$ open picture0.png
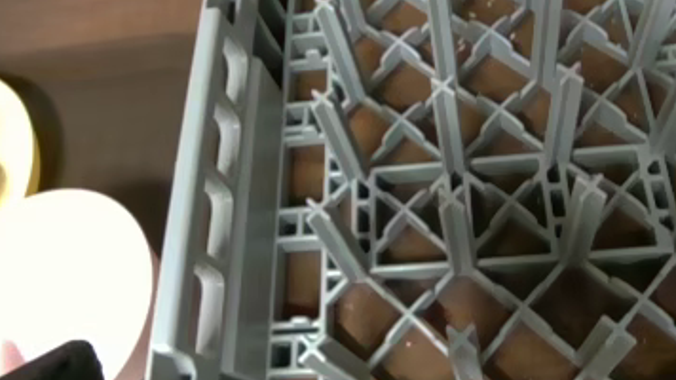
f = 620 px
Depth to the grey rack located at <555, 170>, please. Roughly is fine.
12 in
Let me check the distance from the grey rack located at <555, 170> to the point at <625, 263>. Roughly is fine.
2 in
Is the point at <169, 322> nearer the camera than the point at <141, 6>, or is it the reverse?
the point at <169, 322>
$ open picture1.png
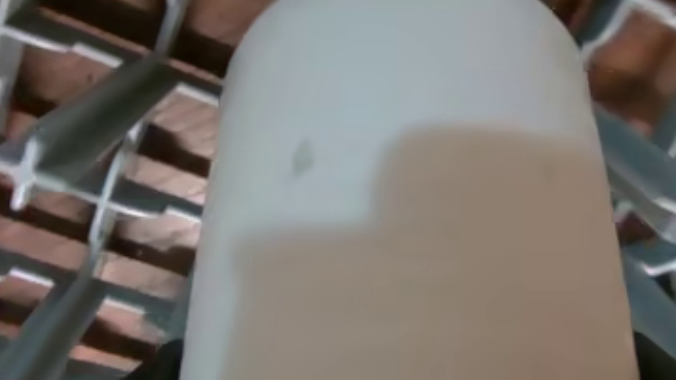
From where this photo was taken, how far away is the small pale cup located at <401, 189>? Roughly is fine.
3 in
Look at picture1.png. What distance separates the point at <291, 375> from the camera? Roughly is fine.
3 in
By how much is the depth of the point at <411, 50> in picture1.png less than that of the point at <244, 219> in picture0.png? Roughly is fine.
9 in
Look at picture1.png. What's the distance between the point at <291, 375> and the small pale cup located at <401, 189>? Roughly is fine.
1 in
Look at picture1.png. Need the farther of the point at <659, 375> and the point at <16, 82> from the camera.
the point at <16, 82>
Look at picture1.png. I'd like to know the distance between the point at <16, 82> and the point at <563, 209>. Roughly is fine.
7 in
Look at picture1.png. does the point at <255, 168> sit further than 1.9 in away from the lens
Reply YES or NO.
YES
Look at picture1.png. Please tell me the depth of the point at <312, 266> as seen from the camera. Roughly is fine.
3 in
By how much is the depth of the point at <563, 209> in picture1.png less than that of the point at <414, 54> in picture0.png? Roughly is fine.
11 in
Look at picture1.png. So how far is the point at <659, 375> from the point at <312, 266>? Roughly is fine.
2 in
